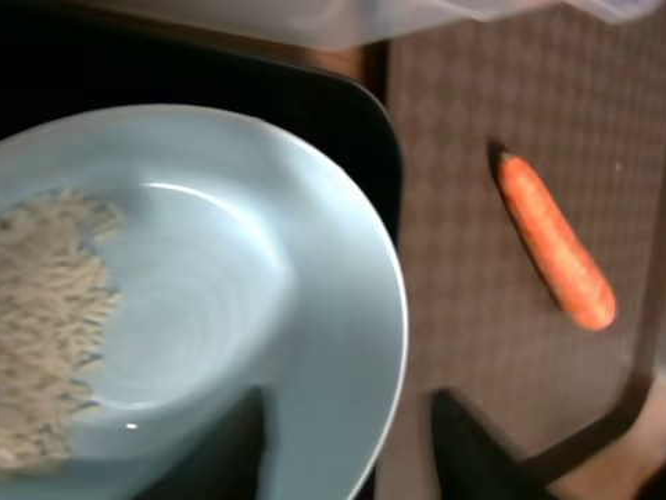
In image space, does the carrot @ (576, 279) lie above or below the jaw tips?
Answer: above
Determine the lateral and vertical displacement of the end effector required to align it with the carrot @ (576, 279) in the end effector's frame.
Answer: 4.7 inches to the right, then 1.8 inches down
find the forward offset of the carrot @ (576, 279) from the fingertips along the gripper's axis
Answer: 5.4 inches
